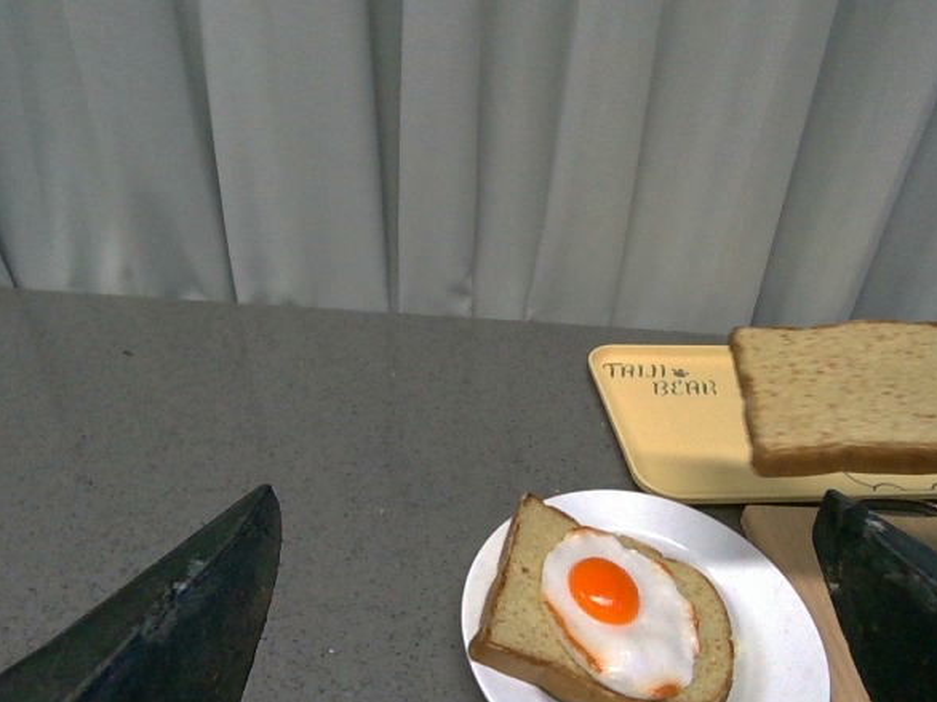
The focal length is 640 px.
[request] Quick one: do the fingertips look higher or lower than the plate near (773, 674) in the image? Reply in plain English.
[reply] In the image, the fingertips appear higher than the plate near (773, 674).
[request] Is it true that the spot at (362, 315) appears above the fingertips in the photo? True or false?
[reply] True.
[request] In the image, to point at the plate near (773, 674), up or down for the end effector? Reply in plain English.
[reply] Down, in the camera frame.
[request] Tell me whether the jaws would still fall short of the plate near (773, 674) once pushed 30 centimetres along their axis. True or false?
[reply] false
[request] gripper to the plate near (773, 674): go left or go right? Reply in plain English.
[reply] Should be right.
